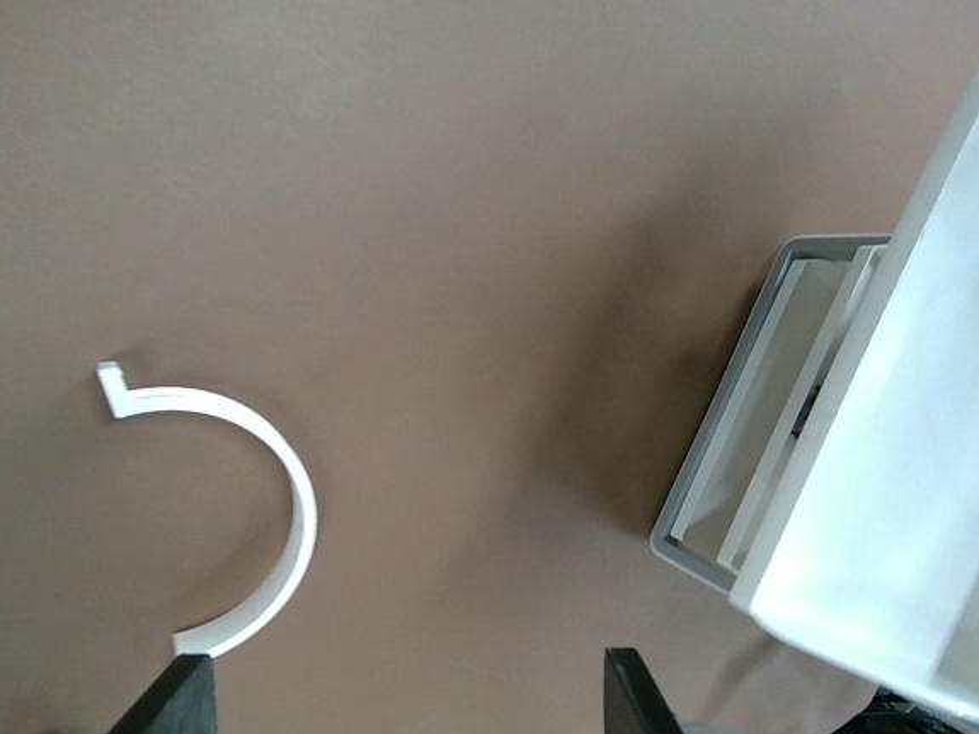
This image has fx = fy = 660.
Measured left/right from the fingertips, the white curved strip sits 131 mm to the left.
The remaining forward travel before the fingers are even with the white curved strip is 219 mm.
